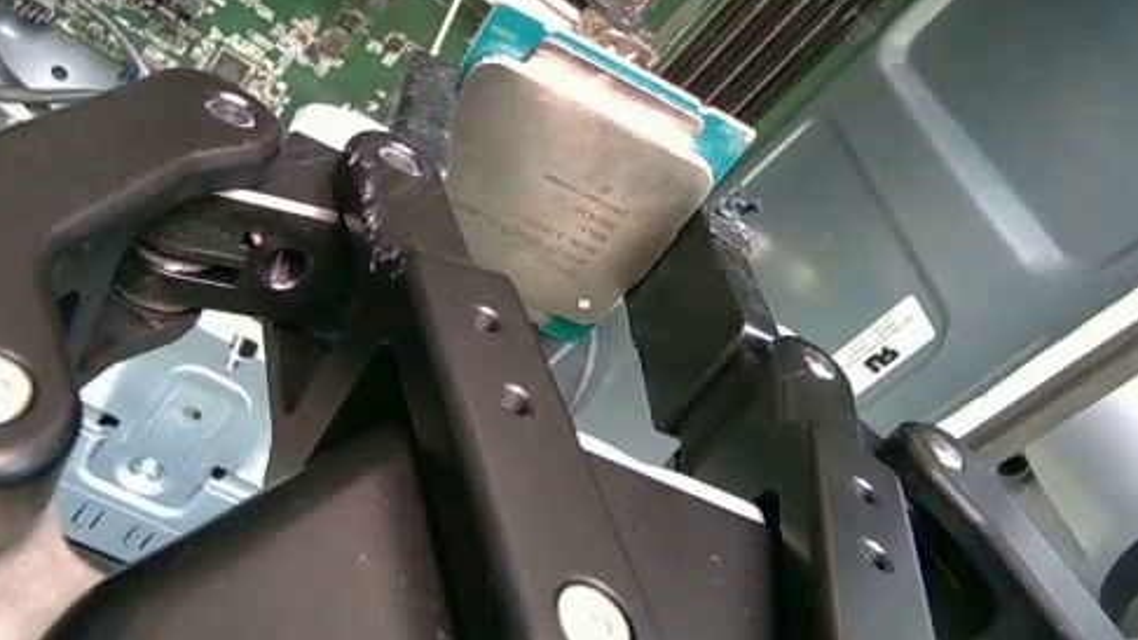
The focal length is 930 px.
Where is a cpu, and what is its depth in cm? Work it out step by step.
Pixel: (570, 195)
Opposite edges: (459, 72), (666, 245)
Span in the image = √((666 - 459)² + (245 - 72)²) = 270 px
Real span ≈ 4.3 cm
Distance = focal length × real span / span in the image = 930 × 4.3 / 270 = 14.8 cm
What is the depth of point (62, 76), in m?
0.321
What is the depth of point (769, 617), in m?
0.081
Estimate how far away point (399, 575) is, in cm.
6.7
